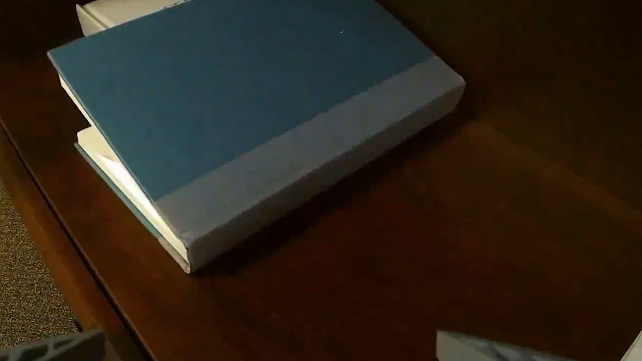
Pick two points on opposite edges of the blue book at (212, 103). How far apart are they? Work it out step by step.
Real size ≈ 24.4 cm
Endpoints: (101, 174), (375, 2)
Size in pixels = sqrt((375 - 101)^2 + (174 - 2)^2) = 324 px
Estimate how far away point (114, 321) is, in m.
0.264
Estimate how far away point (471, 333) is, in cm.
23.9
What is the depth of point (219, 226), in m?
0.260
